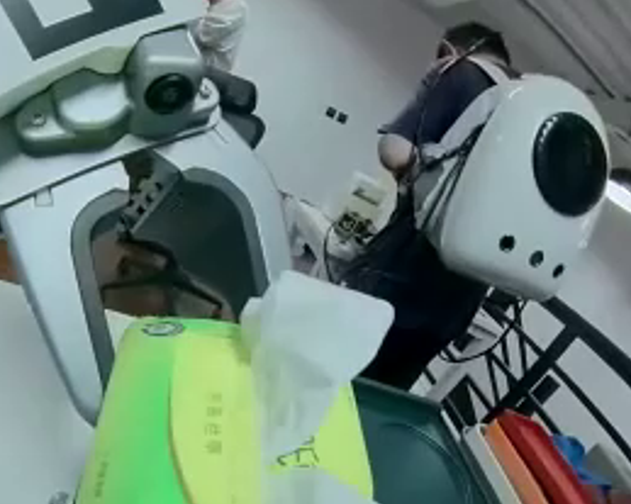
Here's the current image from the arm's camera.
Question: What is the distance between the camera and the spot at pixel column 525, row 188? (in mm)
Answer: Roughly 673 millimeters

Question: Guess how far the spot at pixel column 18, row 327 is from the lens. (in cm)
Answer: Roughly 25.4 centimeters

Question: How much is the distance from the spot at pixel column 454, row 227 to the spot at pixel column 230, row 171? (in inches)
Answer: Roughly 24.0 inches

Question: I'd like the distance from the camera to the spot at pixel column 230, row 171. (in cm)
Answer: Roughly 17.3 centimeters

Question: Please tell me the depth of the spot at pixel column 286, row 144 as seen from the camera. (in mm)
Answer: Roughly 3635 millimeters

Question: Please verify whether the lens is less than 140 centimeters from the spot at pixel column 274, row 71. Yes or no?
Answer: No

